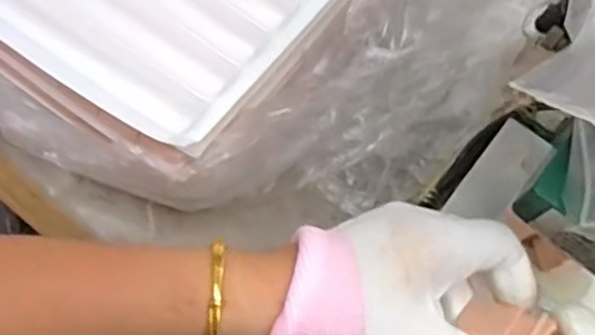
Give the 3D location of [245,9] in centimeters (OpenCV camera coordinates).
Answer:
(-3.3, -10.0, 43.3)

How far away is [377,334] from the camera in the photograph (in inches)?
12.10

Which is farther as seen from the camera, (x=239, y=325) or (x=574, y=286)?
(x=574, y=286)

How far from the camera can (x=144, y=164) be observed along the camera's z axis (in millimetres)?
405

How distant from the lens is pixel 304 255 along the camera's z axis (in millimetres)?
310

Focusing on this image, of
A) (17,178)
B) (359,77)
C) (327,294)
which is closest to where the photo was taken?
(327,294)

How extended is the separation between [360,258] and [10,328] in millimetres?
161

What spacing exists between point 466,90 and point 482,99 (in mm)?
13

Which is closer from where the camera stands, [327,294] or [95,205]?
[327,294]

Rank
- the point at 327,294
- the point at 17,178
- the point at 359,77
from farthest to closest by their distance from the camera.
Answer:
the point at 17,178
the point at 359,77
the point at 327,294

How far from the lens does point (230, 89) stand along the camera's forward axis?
390 millimetres

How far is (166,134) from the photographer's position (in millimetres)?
382

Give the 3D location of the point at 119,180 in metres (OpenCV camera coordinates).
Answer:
(-0.106, 0.008, 0.412)

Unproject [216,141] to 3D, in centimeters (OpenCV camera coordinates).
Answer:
(-4.8, -1.5, 40.7)

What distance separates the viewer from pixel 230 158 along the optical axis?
0.417m

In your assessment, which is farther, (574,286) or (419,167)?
(419,167)

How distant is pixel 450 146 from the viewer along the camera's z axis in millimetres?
518

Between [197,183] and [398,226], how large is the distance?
14.7 cm

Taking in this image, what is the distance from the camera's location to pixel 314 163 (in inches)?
18.68

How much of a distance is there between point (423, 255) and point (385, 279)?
0.065 feet

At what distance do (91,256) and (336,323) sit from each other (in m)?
0.116

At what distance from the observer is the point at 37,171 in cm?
49.8
